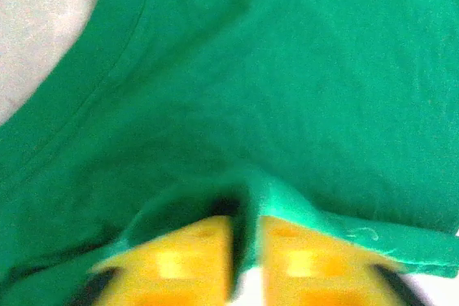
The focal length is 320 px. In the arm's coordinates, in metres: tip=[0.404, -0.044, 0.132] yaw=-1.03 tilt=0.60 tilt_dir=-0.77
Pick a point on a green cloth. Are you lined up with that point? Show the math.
Green cloth: at (299, 69)
Going straight down, the gripper lands at: (140, 130)
Error right in the picture ≈ 0.116 m
Error up in the picture ≈ 0.022 m
Picture right, in the arm's axes = (cos(yaw), sin(yaw)) = (cos(-1.03), sin(-1.03)) = (0.515, -0.857)
Picture up, in the arm's axes = (-sin(yaw), cos(yaw)) = (0.857, 0.515)
Move = error right × picture right + error up × picture up = 0.116 × (0.515, -0.857) + 0.022 × (0.857, 0.515) = (0.079, -0.088) m
Goal = tip + move = (0.404, -0.044) + (0.079, -0.088) = (0.483, -0.132) m
Distance to move = √(0.079² + (-0.088)²) = 0.118 m
Lined up (within 0.02 m)? 0.118 ≥ 0.02, so no
